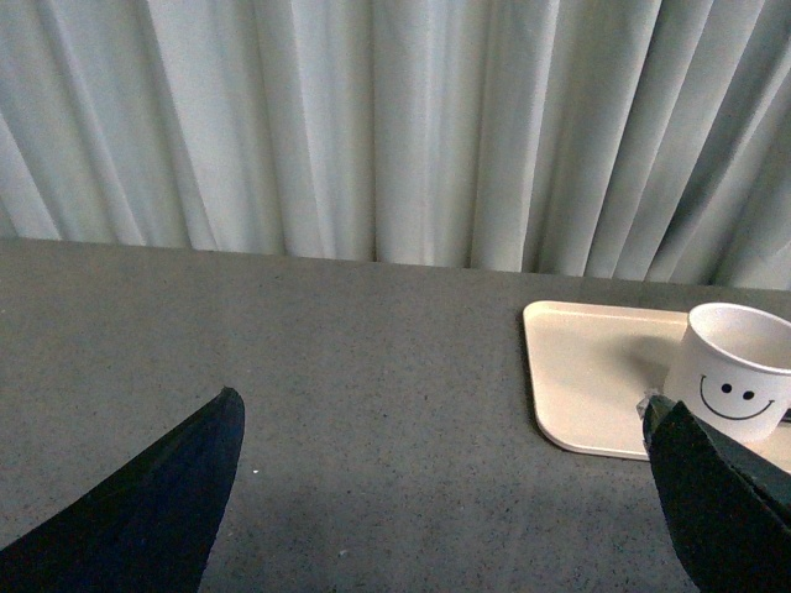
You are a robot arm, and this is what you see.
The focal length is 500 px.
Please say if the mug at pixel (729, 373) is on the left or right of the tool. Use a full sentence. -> For alignment with the mug at pixel (729, 373), the direction of travel is right.
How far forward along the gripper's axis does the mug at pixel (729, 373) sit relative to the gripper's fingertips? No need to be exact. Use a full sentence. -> For the fingertips to be even with the mug at pixel (729, 373), the arm must advance 0.21 m.
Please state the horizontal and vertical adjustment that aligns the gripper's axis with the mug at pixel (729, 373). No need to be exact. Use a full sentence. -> The in-plane displacement from the gripper axis to the mug at pixel (729, 373) amounts to 0.24 m right and 0.15 m down.
